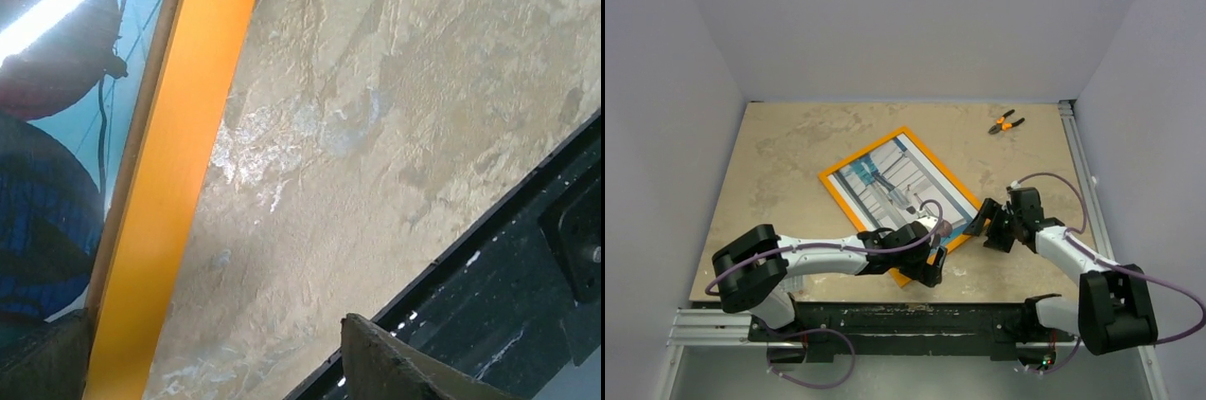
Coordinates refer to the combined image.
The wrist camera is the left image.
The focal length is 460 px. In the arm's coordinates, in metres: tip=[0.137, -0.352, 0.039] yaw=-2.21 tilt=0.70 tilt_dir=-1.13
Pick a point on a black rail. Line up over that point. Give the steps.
Black rail: pixel (526, 307)
Going straight down, the gripper lands at: (194, 298)
Gap right in the image ~ 0.188 m
Gap up in the image ~ -0.030 m
Image right, in the arm's axes = (cos(yaw), sin(yaw)) = (cos(-2.21), sin(-2.21)) = (-0.597, -0.803)
Image up, in the arm's axes = (-sin(yaw), cos(yaw)) = (0.803, -0.597)
Move = gap right * image right + gap up * image up = 0.188 * (-0.597, -0.803) + (-0.030) * (0.803, -0.597) = (-0.136, -0.133) m
Goal = tip + move = (0.137, -0.352) + (-0.136, -0.133) = (0.001, -0.485) m
Length of the move = sqrt((-0.136)**2 + (-0.133)**2) = 0.190 m
Already lined up (within 0.02 m)? 0.190 >= 0.02, so no
